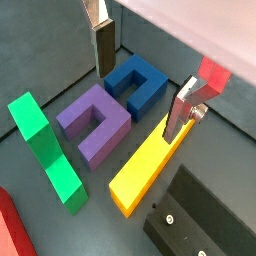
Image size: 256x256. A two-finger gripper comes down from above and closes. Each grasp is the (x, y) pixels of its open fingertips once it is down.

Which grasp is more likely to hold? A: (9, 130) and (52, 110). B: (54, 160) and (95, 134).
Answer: A

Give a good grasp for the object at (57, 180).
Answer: [[27, 162], [62, 132]]

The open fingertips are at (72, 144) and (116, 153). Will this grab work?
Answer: No

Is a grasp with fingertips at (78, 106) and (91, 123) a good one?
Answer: Yes

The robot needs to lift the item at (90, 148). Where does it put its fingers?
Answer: [[84, 136], [126, 147]]

